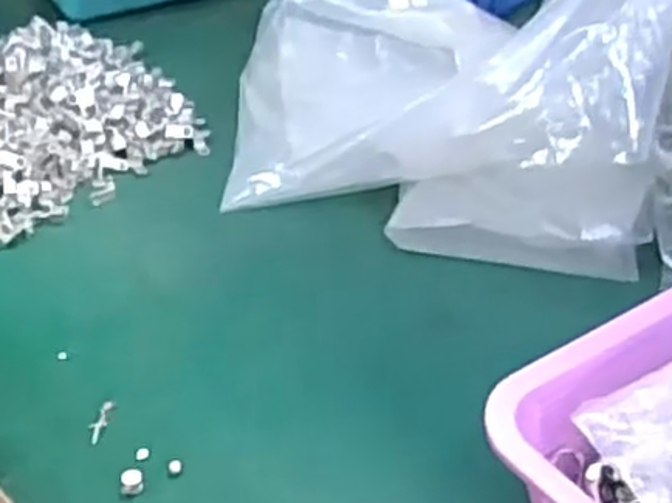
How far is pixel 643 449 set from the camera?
45.2 cm

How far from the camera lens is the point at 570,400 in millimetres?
472

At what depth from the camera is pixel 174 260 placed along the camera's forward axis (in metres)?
0.670

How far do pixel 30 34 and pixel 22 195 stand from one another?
19.1 cm

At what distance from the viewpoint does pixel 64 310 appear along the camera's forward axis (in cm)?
63.0

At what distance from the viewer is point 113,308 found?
2.067 ft

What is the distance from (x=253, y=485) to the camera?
513mm

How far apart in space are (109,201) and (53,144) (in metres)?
0.069

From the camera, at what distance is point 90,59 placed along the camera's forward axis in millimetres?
849

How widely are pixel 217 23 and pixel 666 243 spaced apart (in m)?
0.521

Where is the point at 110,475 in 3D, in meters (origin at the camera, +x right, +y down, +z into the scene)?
(-0.119, 0.119, 0.514)

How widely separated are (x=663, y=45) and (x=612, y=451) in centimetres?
24.2

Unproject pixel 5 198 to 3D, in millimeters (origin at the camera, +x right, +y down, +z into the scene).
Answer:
(-239, -38, 708)

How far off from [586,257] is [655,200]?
7.8cm

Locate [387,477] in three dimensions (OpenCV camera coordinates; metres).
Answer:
(0.026, 0.117, 0.511)

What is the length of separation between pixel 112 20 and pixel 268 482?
630 mm

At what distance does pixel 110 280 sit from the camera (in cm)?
65.5

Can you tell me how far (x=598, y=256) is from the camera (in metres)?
0.645
